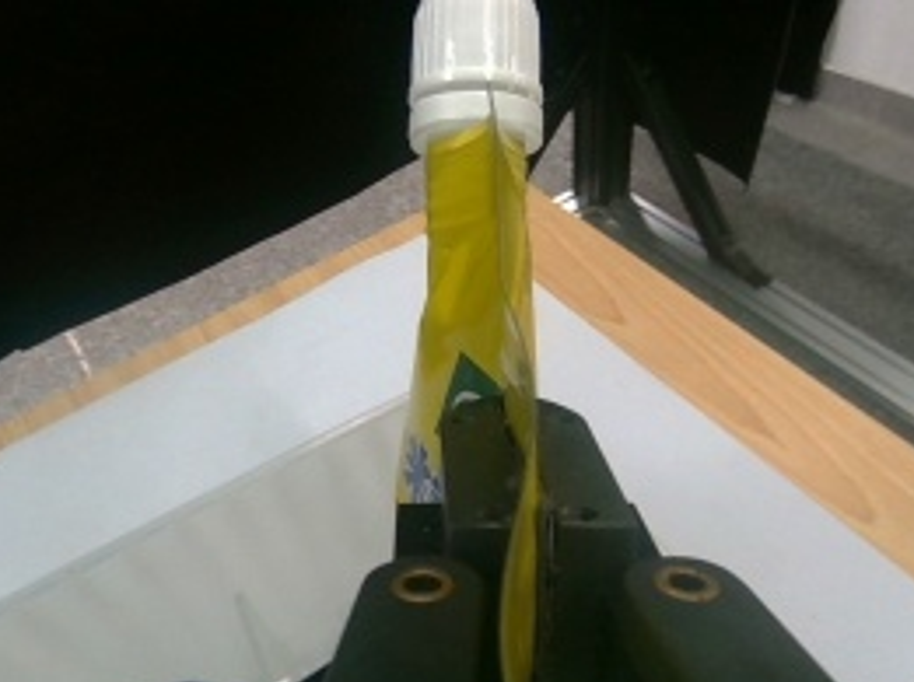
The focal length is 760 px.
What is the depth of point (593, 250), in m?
0.414
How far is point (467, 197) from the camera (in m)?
0.114
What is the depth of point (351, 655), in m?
0.062
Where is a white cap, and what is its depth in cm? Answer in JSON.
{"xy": [478, 61], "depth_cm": 11.2}
